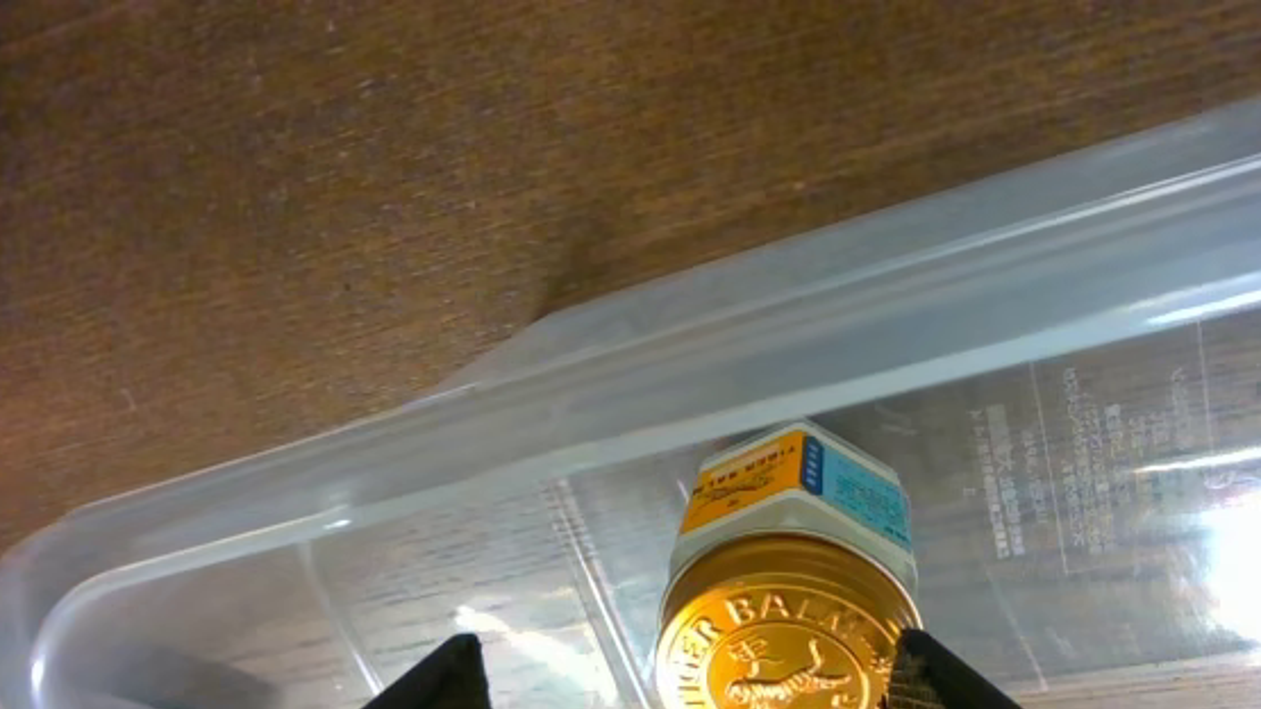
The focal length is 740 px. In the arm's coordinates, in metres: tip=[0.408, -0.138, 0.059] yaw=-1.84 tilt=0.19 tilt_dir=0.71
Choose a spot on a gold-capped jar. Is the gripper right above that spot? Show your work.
Gold-capped jar: at (791, 589)
Where the gripper would land: (700, 616)
Offset right in the picture: about 0.013 m
Offset up in the picture: about 0.006 m
Picture right, in the arm's axes = (cos(yaw), sin(yaw)) = (cos(-1.84), sin(-1.84)) = (-0.266, -0.964)
Picture up, in the arm's axes = (-sin(yaw), cos(yaw)) = (0.964, -0.266)
Move = offset right * picture right + offset up * picture up = 0.013 * (-0.266, -0.964) + 0.006 * (0.964, -0.266) = (0.002, -0.014) m
Target = tip + move = (0.408, -0.138) + (0.002, -0.014) = (0.410, -0.152) m
Distance to move = sqrt(0.002^2 + (-0.014)^2) = 0.014 m
Lined up (within 0.02 m)? 0.014 < 0.02, so yes
